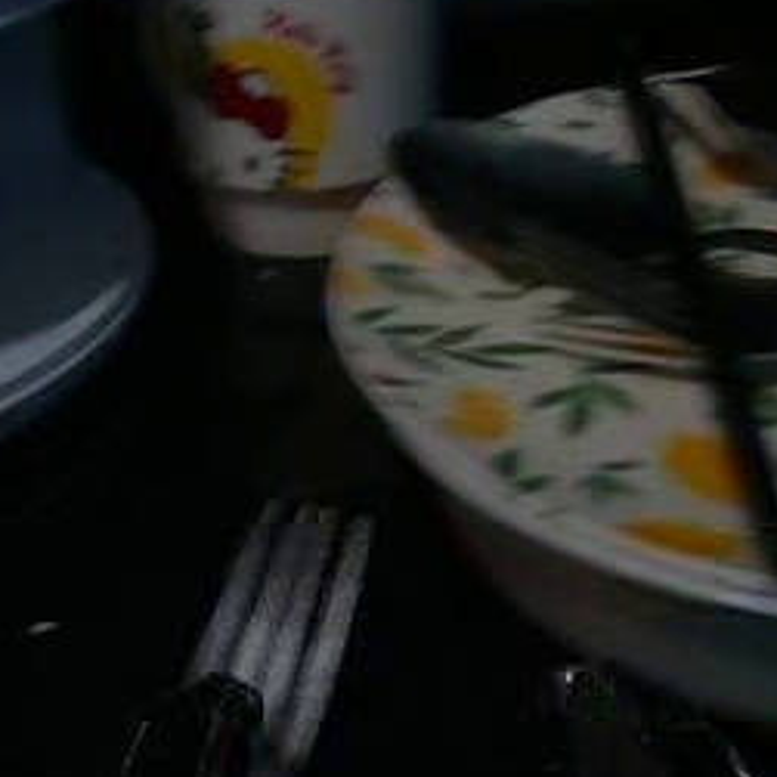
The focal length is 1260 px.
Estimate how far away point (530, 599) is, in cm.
20.1
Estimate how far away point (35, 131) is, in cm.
39.5
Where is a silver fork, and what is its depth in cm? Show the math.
Position in the image: (280, 626)
Edge pixels: (207, 625), (338, 673)
Apparent span = √((338 - 207)² + (673 - 625)²) = 140 px
True span ≈ 2.6 cm
Distance from the camera = focal length · true span / apparent span = 1260 · 2.6 / 140 = 23.4 cm
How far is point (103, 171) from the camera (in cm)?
39.4
